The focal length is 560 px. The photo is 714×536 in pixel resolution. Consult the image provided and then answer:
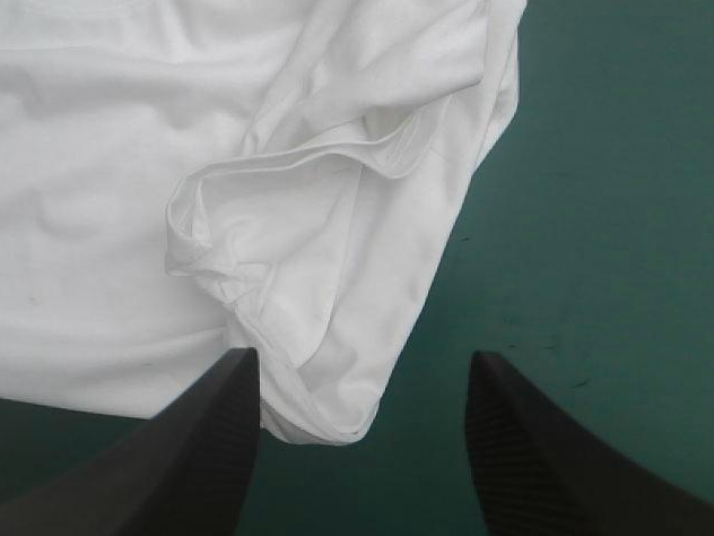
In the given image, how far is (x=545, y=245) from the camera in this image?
10.97 inches

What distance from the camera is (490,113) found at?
0.906ft

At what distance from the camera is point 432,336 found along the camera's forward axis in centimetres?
28.4

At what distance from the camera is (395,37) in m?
0.274

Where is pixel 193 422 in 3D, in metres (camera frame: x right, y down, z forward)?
(-0.025, 0.024, 0.088)

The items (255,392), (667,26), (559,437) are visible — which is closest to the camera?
(559,437)

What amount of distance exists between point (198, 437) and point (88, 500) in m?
0.019

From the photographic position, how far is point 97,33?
0.285 m

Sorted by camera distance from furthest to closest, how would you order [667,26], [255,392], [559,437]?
[667,26] → [255,392] → [559,437]

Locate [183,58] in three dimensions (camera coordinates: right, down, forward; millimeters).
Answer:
(-89, -107, 283)

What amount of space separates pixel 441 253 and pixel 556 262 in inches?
2.24

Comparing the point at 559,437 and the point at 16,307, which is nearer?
the point at 559,437

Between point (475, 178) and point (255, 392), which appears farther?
point (475, 178)

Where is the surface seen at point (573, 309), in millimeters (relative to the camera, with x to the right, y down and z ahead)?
(107, 20, 279)

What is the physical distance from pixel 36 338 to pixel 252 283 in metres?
0.121

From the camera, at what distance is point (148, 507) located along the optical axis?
0.066 metres

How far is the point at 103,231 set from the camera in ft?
0.949

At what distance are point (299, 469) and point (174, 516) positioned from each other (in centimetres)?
22.9

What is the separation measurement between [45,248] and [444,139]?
0.213 m

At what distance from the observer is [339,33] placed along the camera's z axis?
275mm

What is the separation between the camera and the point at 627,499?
2.75 inches

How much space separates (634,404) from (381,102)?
0.192 metres
